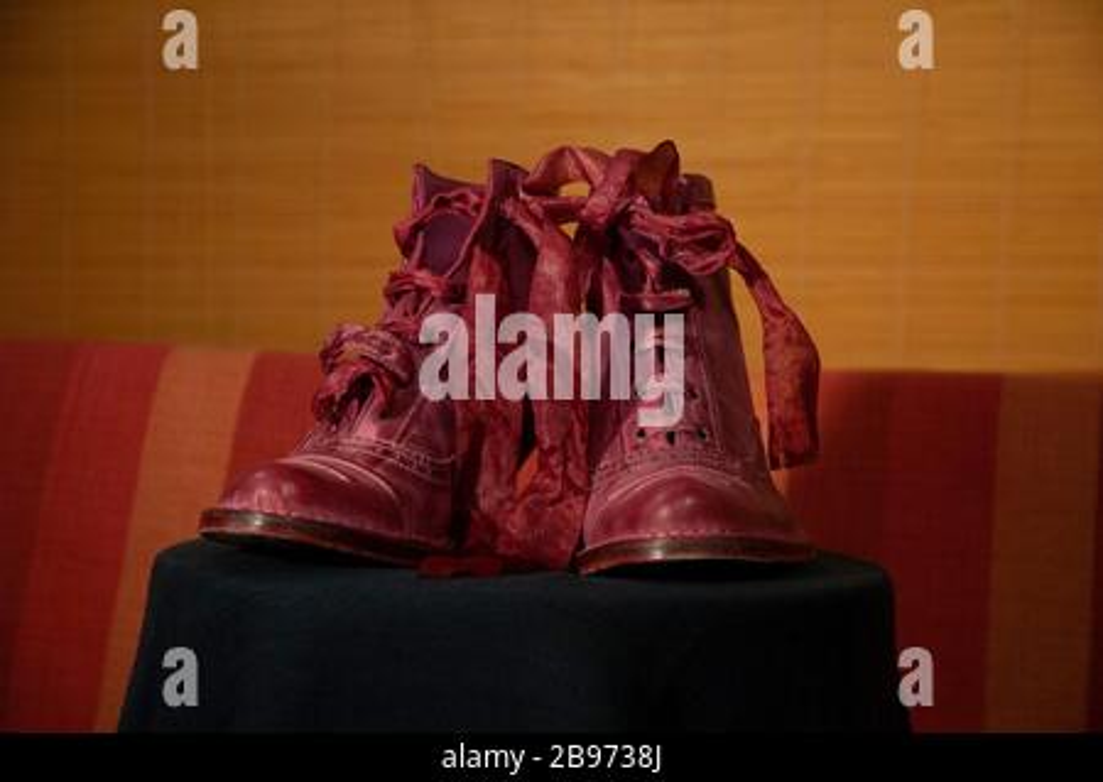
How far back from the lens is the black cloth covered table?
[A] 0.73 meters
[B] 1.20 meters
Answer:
B
